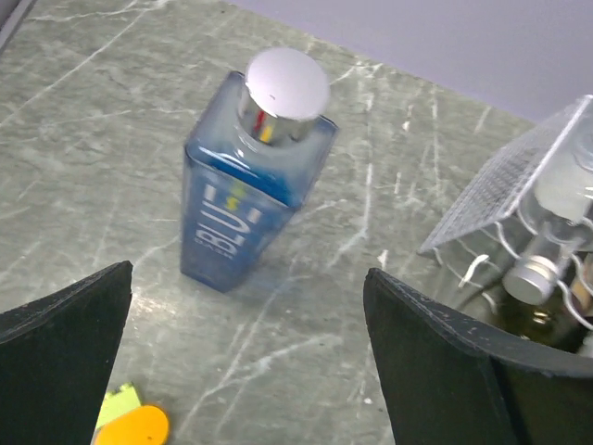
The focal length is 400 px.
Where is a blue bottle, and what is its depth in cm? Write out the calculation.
Position in the image: (259, 141)
Edge pixels: (192, 132), (304, 200)
Apparent size = sqrt((304 - 192)^2 + (200 - 132)^2) = 131 px
Real size ≈ 5.8 cm
Depth = focal length * real size / apparent size = 400 * 5.8 / 131 = 17.7 cm
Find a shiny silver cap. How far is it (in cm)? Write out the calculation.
Position in the image: (284, 99)
Edge pixels: (275, 146), (294, 50)
Apparent size = sqrt((294 - 275)^2 + (146 - 50)^2) = 98 px
Real size ≈ 3.8 cm
Depth = focal length * real size / apparent size = 400 * 3.8 / 98 = 15.5 cm
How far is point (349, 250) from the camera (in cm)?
47.7
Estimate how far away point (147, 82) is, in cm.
48.9
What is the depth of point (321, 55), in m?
0.557
